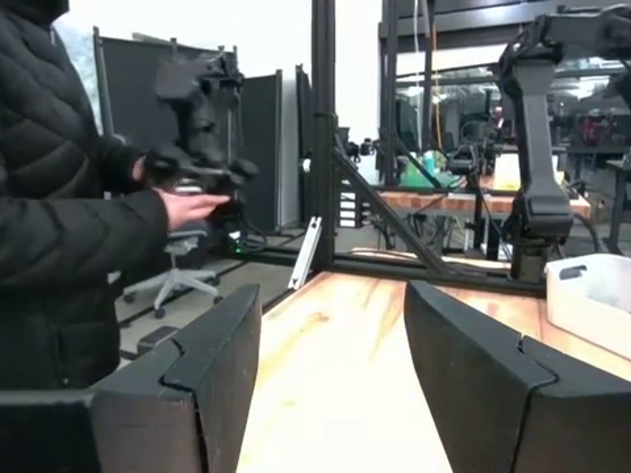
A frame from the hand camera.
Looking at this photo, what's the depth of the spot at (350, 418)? 16.0 inches
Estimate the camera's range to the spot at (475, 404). 3.0 inches
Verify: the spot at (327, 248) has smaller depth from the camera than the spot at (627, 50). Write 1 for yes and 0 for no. 0
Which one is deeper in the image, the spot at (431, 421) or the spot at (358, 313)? the spot at (358, 313)
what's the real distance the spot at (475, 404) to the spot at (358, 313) 22.8 inches
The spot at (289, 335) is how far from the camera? 22.6 inches
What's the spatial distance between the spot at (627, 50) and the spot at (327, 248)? 21.4 inches
